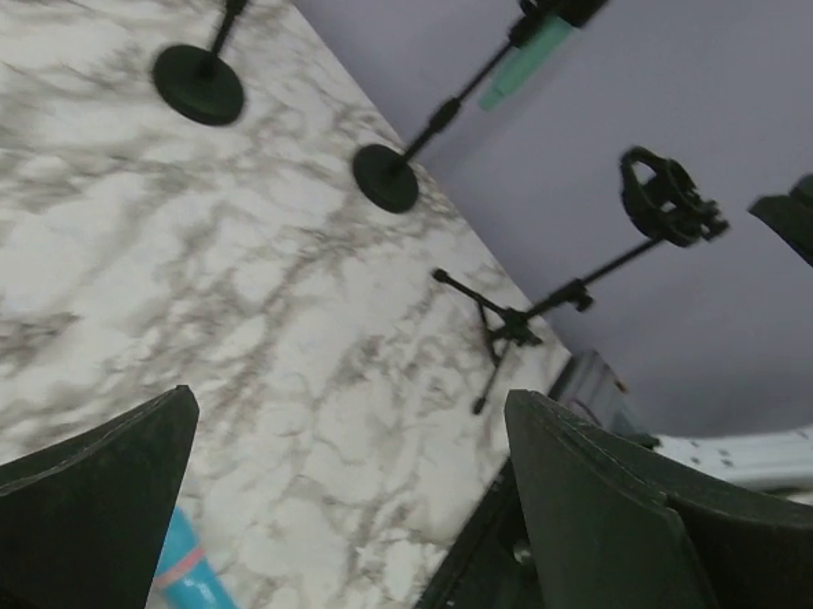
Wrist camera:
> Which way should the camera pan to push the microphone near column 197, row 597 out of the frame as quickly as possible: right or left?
right
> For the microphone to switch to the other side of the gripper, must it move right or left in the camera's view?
right
